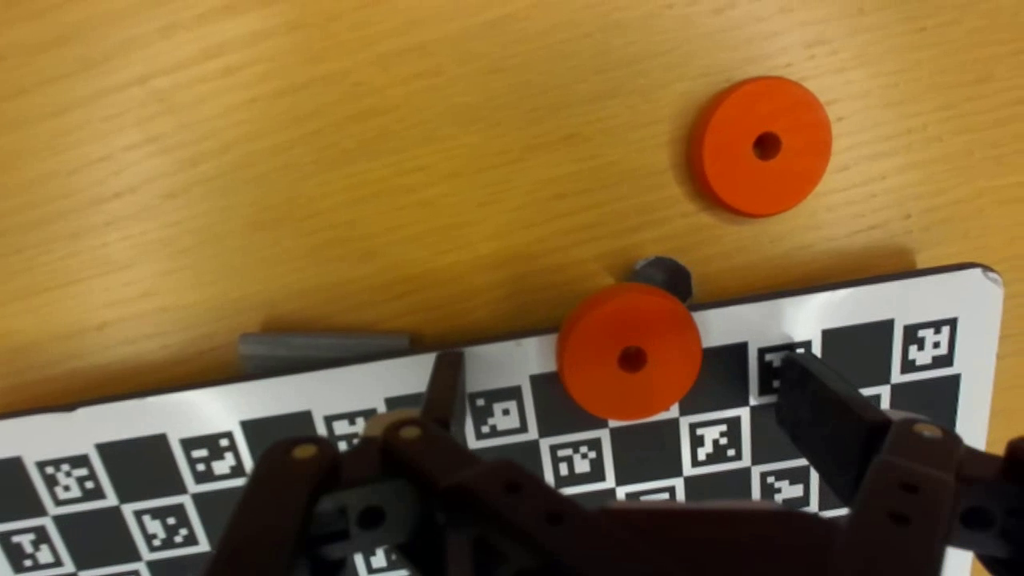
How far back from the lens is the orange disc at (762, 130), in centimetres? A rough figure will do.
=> Maybe 16 cm.
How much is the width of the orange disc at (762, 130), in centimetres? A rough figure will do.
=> Roughly 4 cm.
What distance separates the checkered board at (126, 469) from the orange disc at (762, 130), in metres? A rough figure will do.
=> 0.20 m
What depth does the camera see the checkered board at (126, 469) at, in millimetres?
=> The checkered board at (126, 469) sits about 163 mm away.
